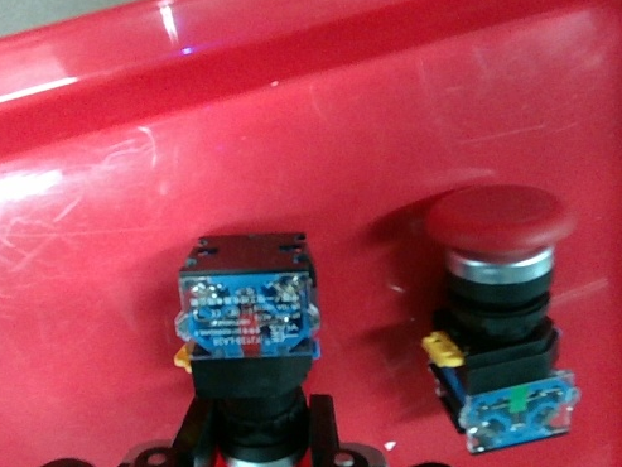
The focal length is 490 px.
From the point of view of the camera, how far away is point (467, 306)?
0.468 feet

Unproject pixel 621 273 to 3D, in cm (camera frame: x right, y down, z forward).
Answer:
(10.8, 1.4, 17.3)

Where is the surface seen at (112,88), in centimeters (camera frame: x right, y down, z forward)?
(-4.4, -3.2, 10.9)

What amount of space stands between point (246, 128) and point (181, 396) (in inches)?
3.62

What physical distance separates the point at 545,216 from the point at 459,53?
0.05 meters

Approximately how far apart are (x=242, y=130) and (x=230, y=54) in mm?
33

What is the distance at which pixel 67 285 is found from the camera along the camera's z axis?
0.478 ft

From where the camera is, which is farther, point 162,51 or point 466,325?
point 466,325

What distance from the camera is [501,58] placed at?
14.6cm

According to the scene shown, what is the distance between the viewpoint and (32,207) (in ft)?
0.45

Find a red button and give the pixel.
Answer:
[249,314]

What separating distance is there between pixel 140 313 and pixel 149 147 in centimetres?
5.2

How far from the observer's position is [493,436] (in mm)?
150

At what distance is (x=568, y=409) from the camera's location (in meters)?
0.15

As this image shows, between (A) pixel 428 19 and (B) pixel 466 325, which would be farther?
(B) pixel 466 325

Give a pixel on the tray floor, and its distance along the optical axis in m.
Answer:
[75,201], 0.139 m

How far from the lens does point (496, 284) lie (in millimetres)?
134

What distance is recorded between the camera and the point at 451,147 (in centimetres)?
15.1

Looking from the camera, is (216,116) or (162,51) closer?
(162,51)
